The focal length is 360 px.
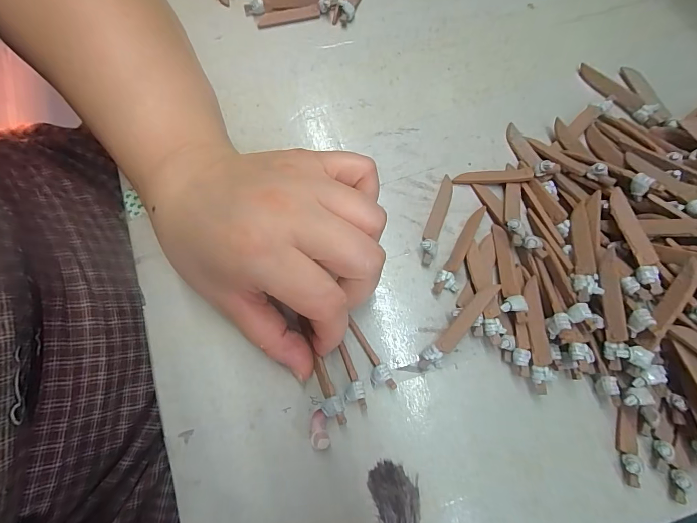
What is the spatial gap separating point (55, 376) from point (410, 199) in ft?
0.875

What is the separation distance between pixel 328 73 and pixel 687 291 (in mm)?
237

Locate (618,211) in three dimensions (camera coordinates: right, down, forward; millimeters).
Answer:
(142, -26, 190)

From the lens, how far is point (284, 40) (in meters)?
0.261

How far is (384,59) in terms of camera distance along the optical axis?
253mm

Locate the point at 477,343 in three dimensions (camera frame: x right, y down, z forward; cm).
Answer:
(7.1, 4.5, 20.0)

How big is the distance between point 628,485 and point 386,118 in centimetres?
24.0

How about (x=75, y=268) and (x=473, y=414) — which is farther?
(x=75, y=268)

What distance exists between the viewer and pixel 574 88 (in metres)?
0.242

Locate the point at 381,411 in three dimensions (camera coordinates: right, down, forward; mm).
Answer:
(17, 79, 192)

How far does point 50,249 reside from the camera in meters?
0.270

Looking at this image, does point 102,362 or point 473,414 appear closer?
point 473,414

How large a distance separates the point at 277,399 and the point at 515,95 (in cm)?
24.3

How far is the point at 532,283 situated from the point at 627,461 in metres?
0.094

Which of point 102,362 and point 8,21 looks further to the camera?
point 102,362

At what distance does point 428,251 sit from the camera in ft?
0.678

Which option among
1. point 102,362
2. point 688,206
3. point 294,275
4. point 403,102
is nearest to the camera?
point 294,275

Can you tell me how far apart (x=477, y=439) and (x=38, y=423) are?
0.906ft

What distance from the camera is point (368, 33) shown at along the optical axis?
0.261 m

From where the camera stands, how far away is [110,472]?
0.909 feet

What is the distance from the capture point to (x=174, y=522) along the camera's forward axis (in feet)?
0.986

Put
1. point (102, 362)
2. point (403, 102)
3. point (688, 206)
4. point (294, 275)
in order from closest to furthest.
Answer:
point (294, 275) < point (688, 206) < point (403, 102) < point (102, 362)

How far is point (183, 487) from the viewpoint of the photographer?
18.4cm
